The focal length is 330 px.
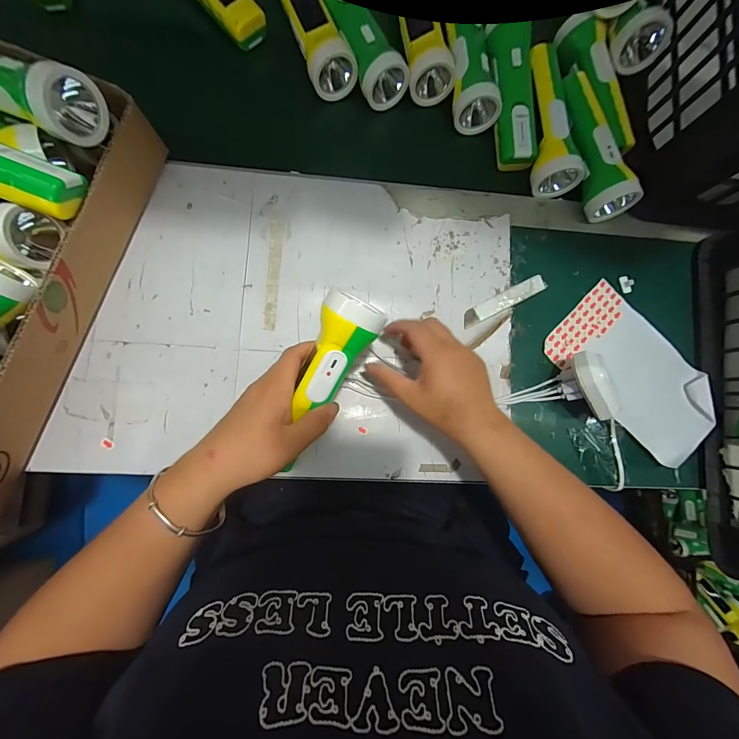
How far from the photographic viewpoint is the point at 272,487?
36.5cm

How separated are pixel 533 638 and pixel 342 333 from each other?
0.226 m

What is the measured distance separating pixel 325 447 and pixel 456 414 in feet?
0.469

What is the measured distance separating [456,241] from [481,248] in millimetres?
31

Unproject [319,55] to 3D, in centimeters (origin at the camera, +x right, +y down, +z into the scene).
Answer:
(-5.3, -33.1, 35.3)

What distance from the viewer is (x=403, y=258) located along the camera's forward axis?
0.379 m

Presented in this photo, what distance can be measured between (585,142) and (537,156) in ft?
0.176

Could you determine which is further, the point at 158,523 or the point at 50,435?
the point at 50,435

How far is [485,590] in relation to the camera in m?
0.221

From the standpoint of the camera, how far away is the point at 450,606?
20.7cm

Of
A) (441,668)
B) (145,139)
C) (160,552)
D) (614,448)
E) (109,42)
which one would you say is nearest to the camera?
(441,668)

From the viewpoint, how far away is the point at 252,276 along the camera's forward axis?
14.18 inches

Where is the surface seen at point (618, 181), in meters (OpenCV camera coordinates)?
(0.270, -0.205, 0.363)

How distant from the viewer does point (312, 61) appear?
13.98 inches

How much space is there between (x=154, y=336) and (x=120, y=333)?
0.033 metres

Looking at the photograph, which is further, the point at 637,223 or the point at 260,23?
the point at 637,223

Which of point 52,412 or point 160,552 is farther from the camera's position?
point 52,412

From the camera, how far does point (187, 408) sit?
0.342m

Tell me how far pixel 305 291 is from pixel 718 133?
0.436 metres

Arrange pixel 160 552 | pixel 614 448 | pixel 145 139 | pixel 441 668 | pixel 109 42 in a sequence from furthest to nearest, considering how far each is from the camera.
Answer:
pixel 109 42 > pixel 614 448 > pixel 145 139 > pixel 160 552 > pixel 441 668

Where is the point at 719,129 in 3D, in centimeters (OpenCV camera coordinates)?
(33.7, -23.2, 32.2)

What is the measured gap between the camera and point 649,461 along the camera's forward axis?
1.217ft

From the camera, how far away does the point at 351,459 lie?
34.9 centimetres
